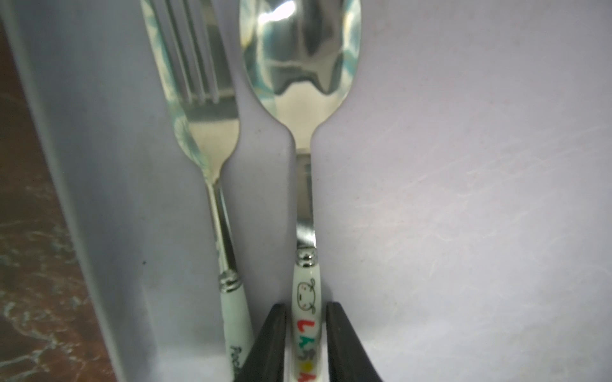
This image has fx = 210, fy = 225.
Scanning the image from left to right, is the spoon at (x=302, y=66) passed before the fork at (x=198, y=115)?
no
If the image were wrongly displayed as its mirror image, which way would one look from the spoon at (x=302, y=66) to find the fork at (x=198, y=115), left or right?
right
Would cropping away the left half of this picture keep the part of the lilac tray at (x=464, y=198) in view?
yes
